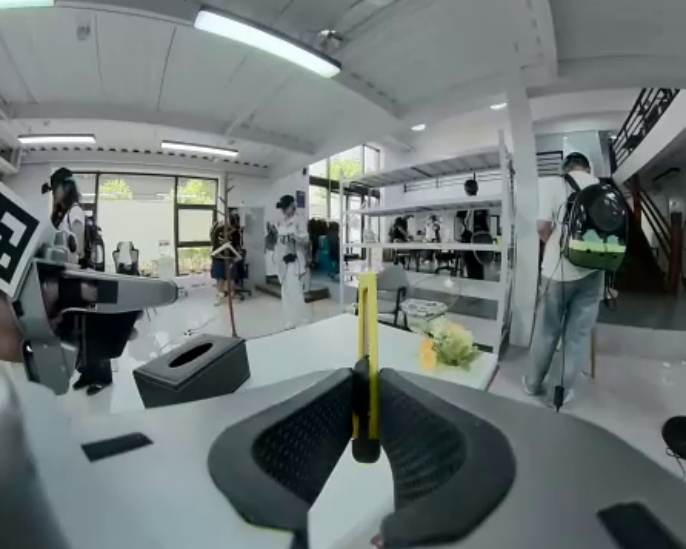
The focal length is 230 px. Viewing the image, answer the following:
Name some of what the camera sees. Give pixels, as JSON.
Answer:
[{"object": "utility knife", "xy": [369, 319]}]

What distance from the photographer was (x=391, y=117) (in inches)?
106.62

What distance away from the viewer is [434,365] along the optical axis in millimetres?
481

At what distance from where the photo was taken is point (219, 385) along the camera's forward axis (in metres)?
0.40

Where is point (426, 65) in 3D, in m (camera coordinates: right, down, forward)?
(0.791, -2.108, 1.738)

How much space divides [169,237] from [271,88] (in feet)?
13.04

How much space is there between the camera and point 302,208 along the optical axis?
5.97m

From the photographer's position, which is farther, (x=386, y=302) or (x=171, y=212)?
(x=171, y=212)

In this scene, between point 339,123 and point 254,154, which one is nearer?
point 339,123

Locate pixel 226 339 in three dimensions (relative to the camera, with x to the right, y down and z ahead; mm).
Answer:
(-255, 142, 484)

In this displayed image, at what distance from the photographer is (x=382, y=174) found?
2.54m

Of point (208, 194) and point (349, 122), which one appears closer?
point (349, 122)

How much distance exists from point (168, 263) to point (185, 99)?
10.576 ft

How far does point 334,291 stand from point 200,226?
3445 millimetres

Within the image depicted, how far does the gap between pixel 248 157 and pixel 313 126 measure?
2016mm

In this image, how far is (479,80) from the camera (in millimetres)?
1775

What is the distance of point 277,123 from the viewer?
3.17 m

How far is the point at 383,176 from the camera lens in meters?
2.58
